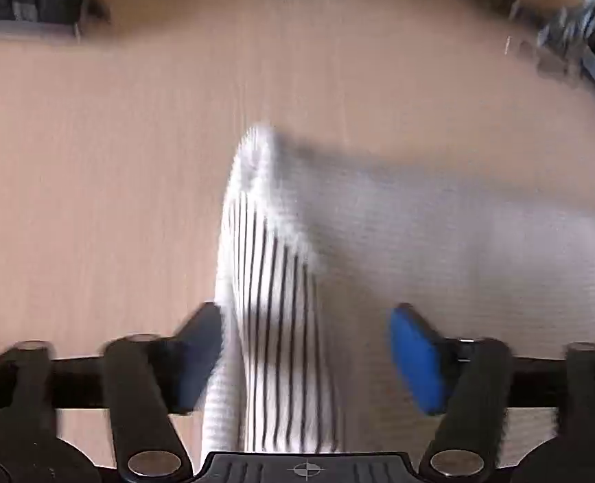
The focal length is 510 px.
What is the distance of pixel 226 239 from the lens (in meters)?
0.247

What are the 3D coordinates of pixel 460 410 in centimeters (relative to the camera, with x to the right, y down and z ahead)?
(2.6, 2.8, 7.8)

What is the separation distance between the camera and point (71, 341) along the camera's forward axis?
0.201m

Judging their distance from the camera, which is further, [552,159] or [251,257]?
[552,159]

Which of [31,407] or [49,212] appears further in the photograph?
[49,212]

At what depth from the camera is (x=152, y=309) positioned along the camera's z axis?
22.2cm

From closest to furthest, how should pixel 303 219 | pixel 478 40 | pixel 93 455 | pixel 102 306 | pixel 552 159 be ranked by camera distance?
pixel 93 455, pixel 102 306, pixel 303 219, pixel 552 159, pixel 478 40

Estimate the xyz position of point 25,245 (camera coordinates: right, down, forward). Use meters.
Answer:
(-0.125, 0.004, 0.213)

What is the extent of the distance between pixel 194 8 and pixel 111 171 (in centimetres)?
16.7

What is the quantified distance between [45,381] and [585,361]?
10.3 centimetres

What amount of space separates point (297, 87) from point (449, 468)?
304mm

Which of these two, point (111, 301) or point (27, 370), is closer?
point (27, 370)

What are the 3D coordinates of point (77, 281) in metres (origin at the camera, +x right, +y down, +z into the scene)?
(-0.098, 0.019, 0.216)

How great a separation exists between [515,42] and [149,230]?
465mm

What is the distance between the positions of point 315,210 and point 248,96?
101 mm

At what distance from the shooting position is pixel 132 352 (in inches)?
3.85

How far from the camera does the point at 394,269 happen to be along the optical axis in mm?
259

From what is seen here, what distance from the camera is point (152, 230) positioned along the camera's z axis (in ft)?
0.793

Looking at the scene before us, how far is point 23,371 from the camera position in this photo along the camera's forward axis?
85 mm

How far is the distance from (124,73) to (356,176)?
15.3cm

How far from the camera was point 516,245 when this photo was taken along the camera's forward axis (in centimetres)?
30.5

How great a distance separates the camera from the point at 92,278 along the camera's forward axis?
0.219 m

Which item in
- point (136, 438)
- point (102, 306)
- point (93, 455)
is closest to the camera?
point (136, 438)
